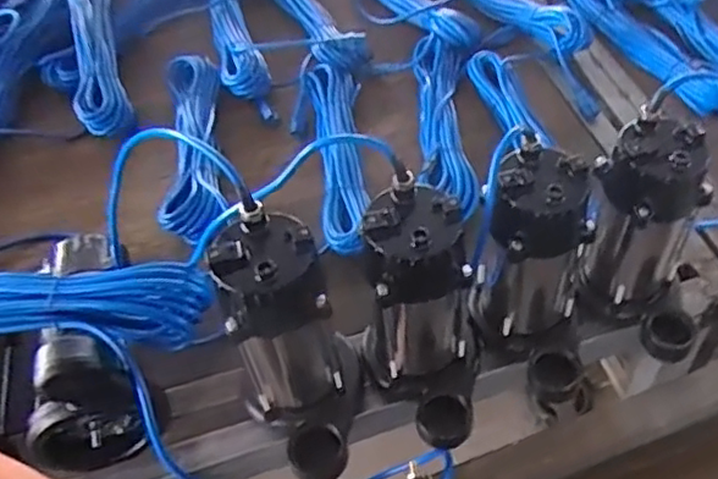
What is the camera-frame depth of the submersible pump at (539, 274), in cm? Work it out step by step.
Opposite edges: (542, 144), (540, 411)
Physical span parallel to the image plane ≈ 26.2 cm
Span in the image = √((542 − 540)² + (411 − 144)²) = 267 px
Focal length ≈ 700 px
Depth = focal length × physical span / span in the image = 700 × 26.2 / 267 = 68.7 cm
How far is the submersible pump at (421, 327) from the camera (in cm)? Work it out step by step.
Opposite edges: (430, 185), (430, 446)
Physical span parallel to the image plane ≈ 24.5 cm
Span in the image = 446 − 185 = 261 px
Depth = focal length × physical span / span in the image = 700 × 24.5 / 261 = 65.7 cm
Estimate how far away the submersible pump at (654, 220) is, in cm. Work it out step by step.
Opposite edges: (675, 117), (648, 354)
Physical span parallel to the image plane ≈ 24.9 cm
Span in the image = √((675 − 648)² + (354 − 117)²) = 239 px
Depth = focal length × physical span / span in the image = 700 × 24.9 / 239 = 72.9 cm
